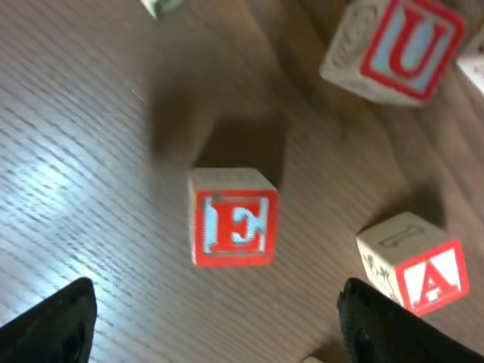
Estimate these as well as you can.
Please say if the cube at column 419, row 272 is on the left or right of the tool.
right
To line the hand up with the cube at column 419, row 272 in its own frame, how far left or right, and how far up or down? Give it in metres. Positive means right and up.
[0.085, -0.020]
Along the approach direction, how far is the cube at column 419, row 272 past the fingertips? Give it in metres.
0.033
